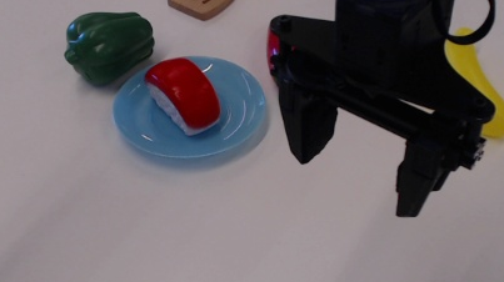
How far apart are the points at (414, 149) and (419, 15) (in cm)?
5.2
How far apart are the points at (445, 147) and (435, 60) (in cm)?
3.6
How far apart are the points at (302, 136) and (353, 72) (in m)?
0.05
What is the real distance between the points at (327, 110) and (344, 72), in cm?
5.2
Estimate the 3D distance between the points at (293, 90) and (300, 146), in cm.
3.3
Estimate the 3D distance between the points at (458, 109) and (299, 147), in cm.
8.6
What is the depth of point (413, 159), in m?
0.30
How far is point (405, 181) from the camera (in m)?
0.32
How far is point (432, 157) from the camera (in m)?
0.29
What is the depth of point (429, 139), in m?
0.29
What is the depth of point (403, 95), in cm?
29.1
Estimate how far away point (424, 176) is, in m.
0.30
